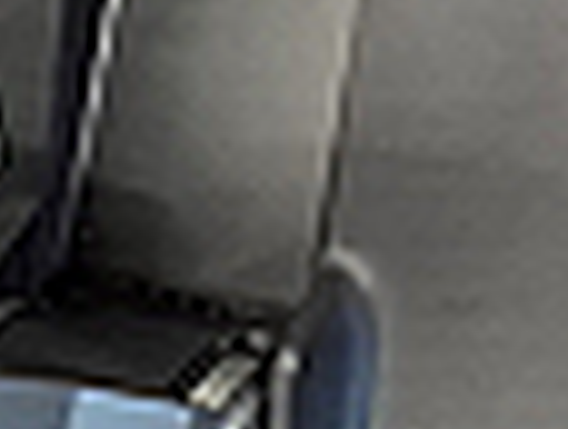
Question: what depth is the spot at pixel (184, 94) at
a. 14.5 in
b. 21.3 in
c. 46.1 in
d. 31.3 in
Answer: b.

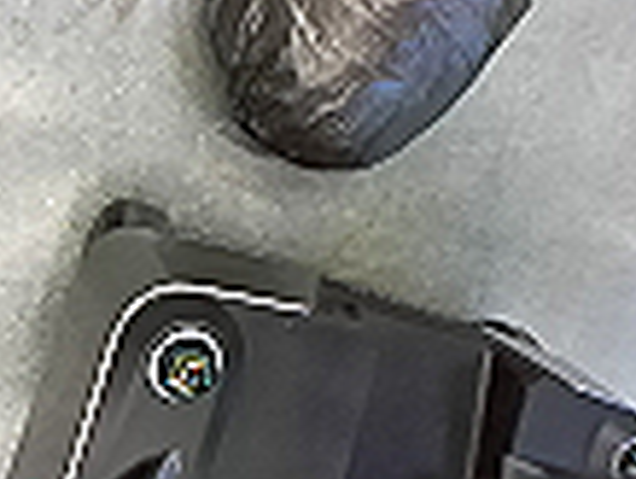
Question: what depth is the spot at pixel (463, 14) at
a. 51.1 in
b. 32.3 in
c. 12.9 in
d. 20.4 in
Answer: d.

